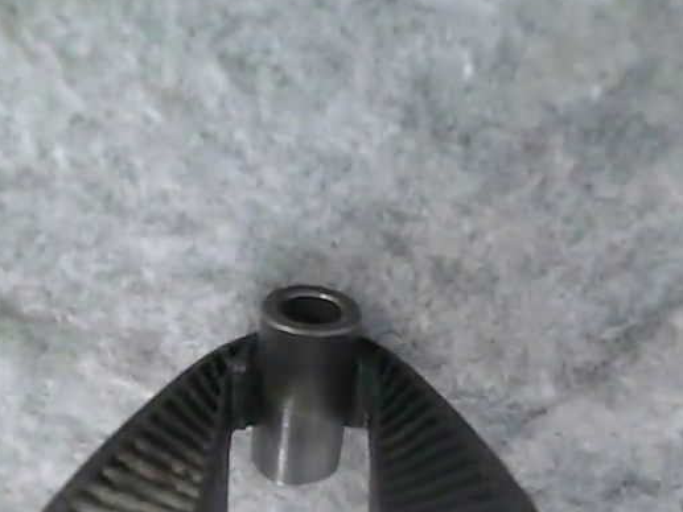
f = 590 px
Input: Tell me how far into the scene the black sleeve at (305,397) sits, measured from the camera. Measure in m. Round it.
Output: 0.11 m
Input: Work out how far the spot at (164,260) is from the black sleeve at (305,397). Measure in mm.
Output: 37 mm
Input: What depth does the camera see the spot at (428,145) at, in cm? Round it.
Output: 10 cm
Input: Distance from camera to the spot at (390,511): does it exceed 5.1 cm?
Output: yes
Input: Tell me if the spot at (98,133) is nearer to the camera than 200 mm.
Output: yes
